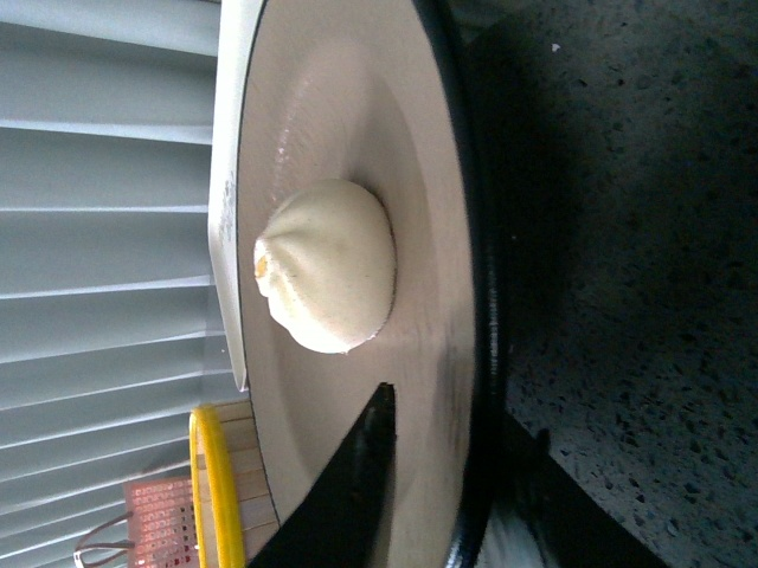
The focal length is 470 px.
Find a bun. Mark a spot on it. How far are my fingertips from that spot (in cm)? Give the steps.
Where the fingertips would meet: pixel (416, 395), depth ≈ 10.0 cm
Bun: pixel (326, 268), depth ≈ 13.7 cm
Ahead = object depth − fingertip depth = 13.7 − 10.0 = 3.7 cm
Right of the fingertips ≈ -2.3 cm
Down from the fingertips ≈ -2.9 cm
Total distance = √(ahead² + right² + down²) = √(3.7² + (-2.3)² + (-2.9)²) = 5.2 cm
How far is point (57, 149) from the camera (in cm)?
56.3
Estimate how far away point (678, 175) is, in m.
0.10
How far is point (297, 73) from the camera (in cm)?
18.3
